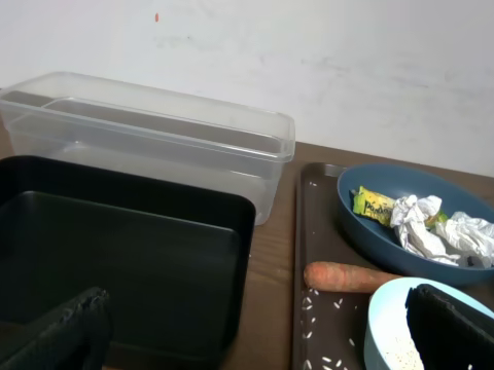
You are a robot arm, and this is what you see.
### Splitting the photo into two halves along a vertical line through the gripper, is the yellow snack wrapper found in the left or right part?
right

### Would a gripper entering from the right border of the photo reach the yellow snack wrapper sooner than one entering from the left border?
yes

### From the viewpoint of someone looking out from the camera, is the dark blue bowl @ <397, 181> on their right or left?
right

